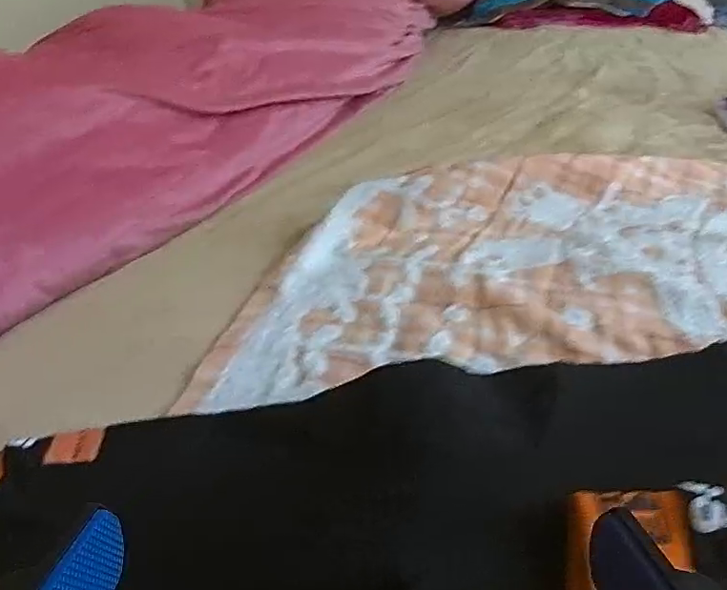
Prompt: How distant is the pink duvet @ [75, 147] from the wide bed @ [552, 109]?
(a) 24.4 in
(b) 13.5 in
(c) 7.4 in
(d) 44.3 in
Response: (a) 24.4 in

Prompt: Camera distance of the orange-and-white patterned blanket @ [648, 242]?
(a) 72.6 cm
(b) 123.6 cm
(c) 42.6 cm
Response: (c) 42.6 cm

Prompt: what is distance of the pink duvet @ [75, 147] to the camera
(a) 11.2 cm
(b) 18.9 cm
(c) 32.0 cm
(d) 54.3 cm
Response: (d) 54.3 cm

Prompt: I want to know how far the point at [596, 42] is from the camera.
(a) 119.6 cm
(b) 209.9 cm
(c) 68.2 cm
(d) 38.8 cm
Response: (a) 119.6 cm

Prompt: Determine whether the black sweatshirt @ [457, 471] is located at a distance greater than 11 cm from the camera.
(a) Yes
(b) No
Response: (a) Yes

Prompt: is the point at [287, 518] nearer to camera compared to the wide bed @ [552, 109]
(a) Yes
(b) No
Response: (a) Yes

